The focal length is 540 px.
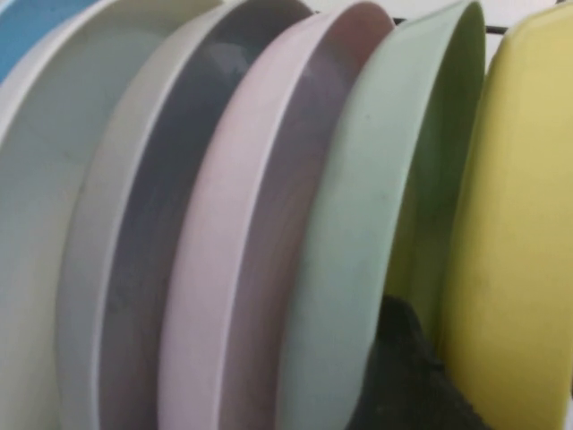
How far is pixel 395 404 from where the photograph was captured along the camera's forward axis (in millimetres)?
71

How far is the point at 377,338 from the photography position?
0.299 feet
